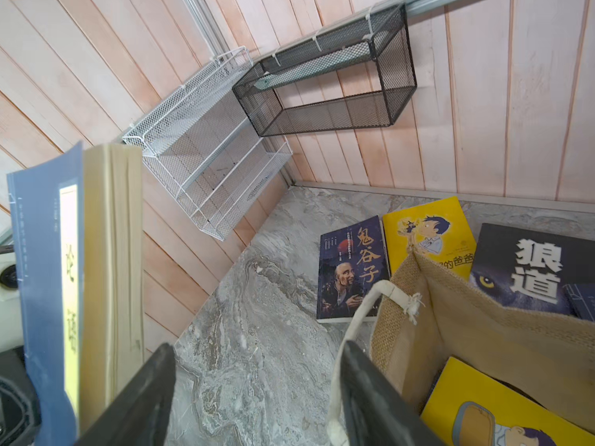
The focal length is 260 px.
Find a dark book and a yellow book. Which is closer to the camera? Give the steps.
Dark book: pixel (350, 268), depth ≈ 57.0 cm
Yellow book: pixel (488, 415), depth ≈ 32.8 cm
Compare the depths: 32.8 < 57.0
Closer: yellow book
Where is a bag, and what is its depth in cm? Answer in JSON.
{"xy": [510, 342], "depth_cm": 26.4}
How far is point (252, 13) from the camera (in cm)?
62.1
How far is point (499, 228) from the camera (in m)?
0.448
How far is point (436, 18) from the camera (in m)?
0.430
